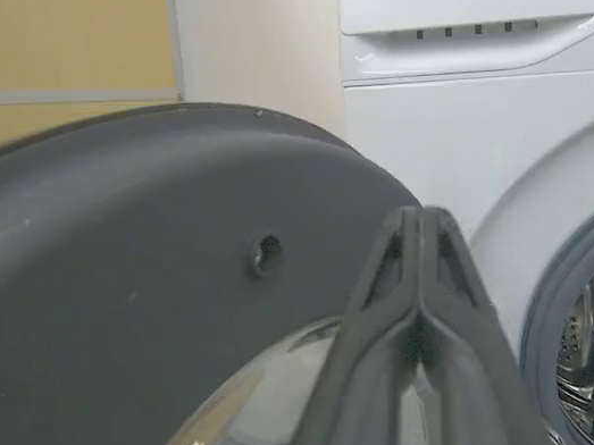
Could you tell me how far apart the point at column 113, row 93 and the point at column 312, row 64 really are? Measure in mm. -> Approx. 319 millimetres.
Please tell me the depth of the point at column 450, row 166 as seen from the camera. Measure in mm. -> Approx. 407 millimetres.
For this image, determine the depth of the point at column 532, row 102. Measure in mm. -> Approx. 371 millimetres.
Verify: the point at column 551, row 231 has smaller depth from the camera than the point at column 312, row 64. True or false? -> True.
